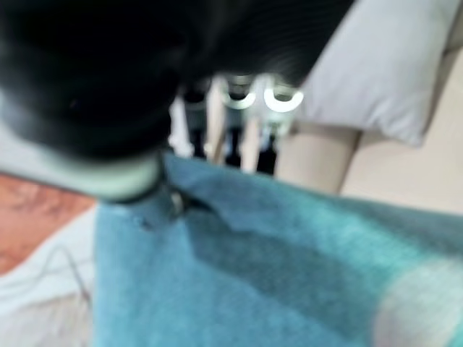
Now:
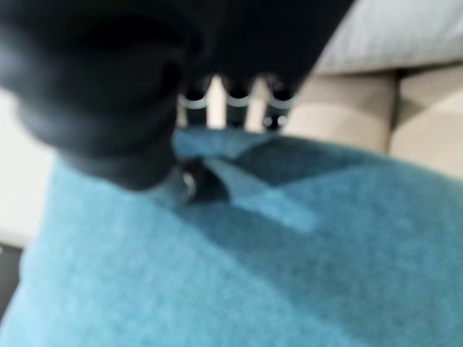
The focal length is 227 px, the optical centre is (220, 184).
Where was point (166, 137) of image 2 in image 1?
on the gripper
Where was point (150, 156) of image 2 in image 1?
on the gripper
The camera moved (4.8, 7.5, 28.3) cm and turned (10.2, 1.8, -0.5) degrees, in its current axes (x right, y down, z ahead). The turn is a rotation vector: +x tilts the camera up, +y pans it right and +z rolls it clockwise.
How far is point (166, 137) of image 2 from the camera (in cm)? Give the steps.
Same point in image 1: it moves with the camera, so can't triangulate
Estimated depth ≈ 6.3 cm
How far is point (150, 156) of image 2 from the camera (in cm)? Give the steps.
Same point in image 1: it moves with the camera, so can't triangulate
Estimated depth ≈ 6.4 cm
